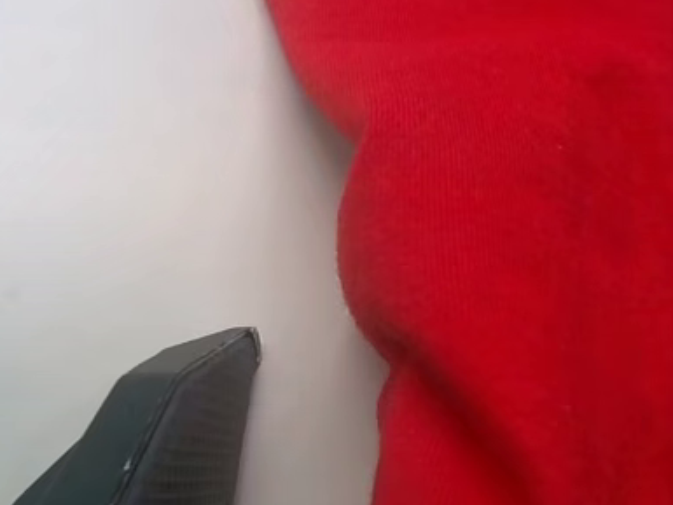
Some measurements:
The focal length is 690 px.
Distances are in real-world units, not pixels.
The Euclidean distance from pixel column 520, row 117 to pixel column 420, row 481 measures 0.050m.
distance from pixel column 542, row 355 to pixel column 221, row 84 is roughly 0.090m
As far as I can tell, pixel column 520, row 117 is 0.090m from the camera.
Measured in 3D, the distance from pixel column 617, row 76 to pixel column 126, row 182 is 0.085m.
